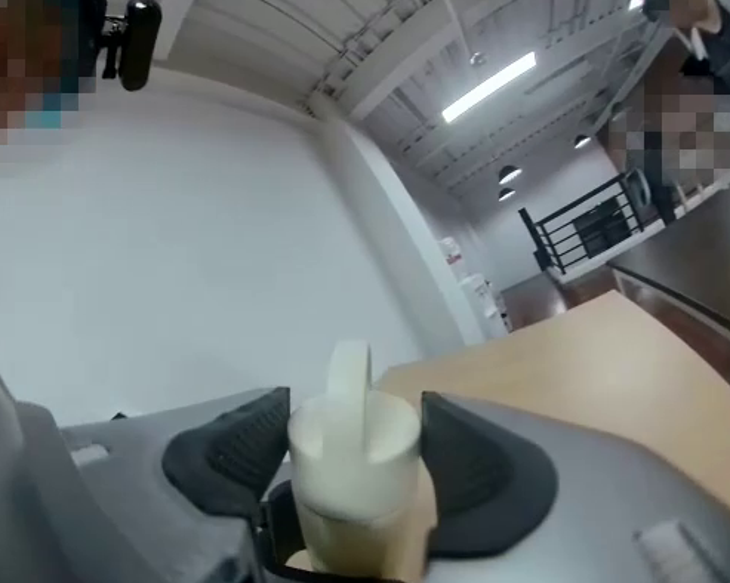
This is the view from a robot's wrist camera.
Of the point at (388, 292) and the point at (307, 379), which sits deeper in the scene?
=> The point at (388, 292) sits farther back.
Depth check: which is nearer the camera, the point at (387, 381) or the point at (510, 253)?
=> That would be the point at (387, 381).
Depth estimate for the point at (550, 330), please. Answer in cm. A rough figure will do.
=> Approximately 61 cm.
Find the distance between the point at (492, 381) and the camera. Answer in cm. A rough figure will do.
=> About 58 cm.
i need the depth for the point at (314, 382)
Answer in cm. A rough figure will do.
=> Approximately 76 cm.
